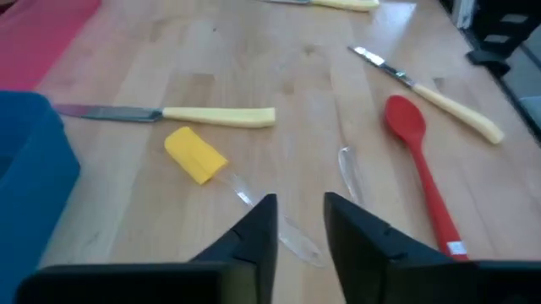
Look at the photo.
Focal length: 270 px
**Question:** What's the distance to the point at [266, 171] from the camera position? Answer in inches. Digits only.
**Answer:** 9.8

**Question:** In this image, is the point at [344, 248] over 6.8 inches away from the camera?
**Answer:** Nope

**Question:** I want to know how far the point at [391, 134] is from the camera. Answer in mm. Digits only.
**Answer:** 290

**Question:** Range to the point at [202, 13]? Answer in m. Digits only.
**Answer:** 0.391

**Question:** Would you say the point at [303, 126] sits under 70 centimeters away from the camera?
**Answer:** Yep

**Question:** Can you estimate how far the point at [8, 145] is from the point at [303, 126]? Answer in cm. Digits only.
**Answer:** 25.7

